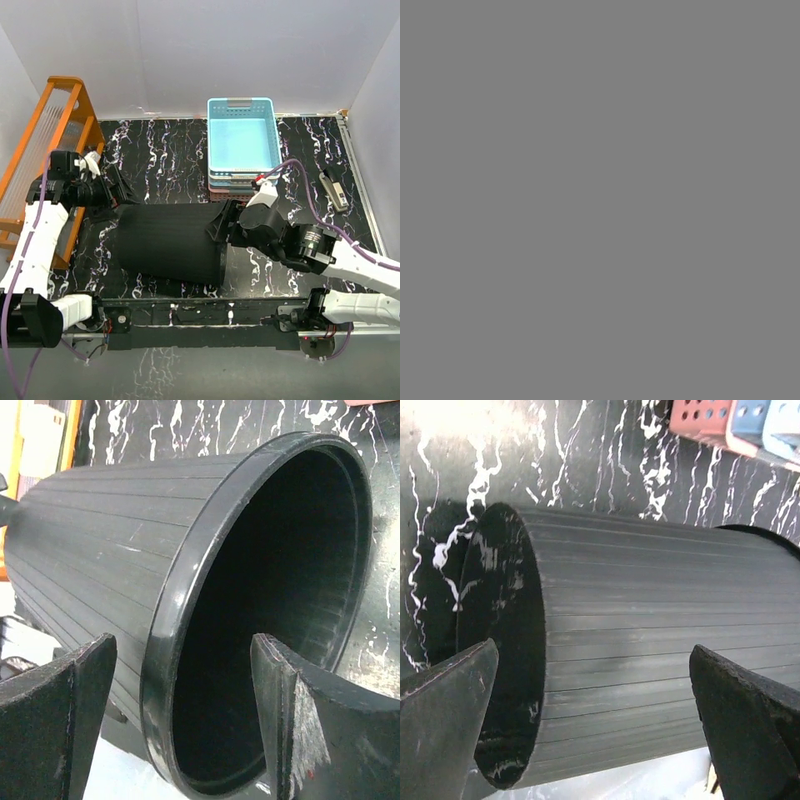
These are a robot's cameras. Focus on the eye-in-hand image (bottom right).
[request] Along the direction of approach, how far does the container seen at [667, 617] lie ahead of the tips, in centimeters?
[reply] 4.1 centimeters
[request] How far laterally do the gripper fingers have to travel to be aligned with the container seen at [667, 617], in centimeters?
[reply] right 4.6 centimeters
